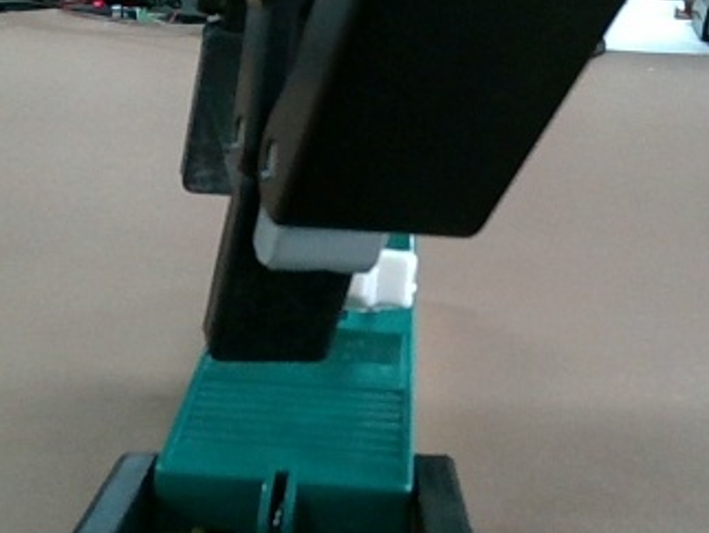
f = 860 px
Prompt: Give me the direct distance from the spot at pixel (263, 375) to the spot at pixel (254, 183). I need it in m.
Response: 0.046 meters.

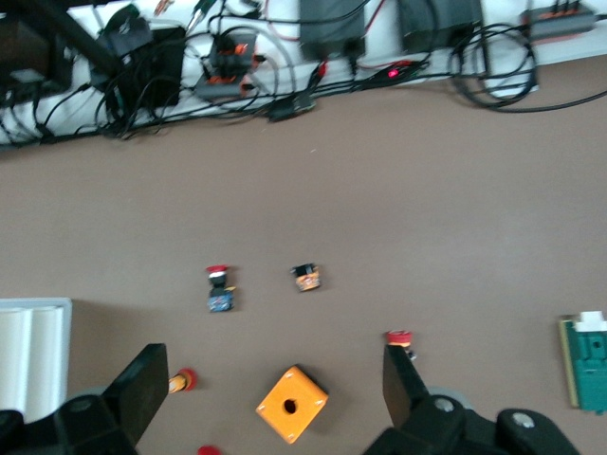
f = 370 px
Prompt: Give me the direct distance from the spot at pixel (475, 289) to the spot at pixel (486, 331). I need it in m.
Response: 0.065 meters.

